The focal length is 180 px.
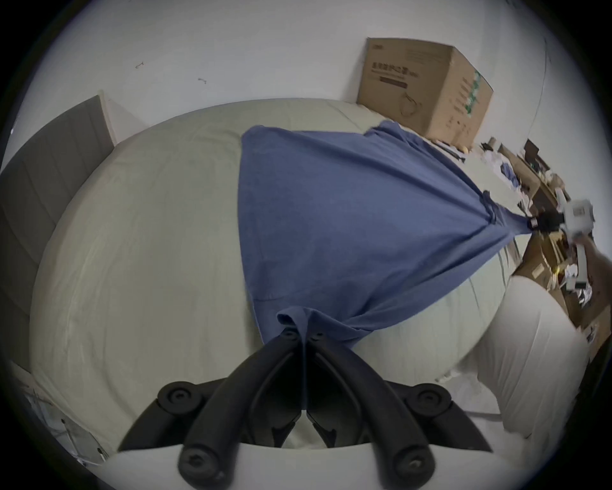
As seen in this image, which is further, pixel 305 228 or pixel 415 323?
pixel 305 228

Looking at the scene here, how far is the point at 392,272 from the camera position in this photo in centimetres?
16.9

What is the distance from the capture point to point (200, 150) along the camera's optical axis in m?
0.324

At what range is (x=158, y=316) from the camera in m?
0.125

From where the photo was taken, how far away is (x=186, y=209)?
0.691 feet

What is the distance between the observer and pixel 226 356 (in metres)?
0.117

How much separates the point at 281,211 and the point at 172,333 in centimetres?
17.4

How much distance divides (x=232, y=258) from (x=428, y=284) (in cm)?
20.7

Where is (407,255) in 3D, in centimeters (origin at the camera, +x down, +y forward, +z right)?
(1.1, 18.4, 11.4)

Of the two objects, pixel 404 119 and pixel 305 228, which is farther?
pixel 404 119

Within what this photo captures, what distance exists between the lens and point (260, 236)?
18.8 cm

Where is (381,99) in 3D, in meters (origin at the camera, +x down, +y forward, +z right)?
(-0.820, 0.739, 0.420)

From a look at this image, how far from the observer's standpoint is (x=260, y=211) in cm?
21.2

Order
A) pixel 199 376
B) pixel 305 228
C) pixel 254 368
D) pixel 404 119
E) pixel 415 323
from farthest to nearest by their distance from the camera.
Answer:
pixel 404 119 → pixel 305 228 → pixel 415 323 → pixel 199 376 → pixel 254 368

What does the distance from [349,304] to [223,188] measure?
0.229 m

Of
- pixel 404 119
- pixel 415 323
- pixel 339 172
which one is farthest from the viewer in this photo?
pixel 404 119

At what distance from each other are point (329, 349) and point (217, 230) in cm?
17.6

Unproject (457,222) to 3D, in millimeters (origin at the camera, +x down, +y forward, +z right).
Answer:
(-38, 229, 249)

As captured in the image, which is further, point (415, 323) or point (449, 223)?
point (449, 223)

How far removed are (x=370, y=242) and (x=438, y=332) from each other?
125 millimetres

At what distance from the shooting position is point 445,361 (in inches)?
4.78

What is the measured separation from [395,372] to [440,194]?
0.303 m

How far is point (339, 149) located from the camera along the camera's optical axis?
29.3cm
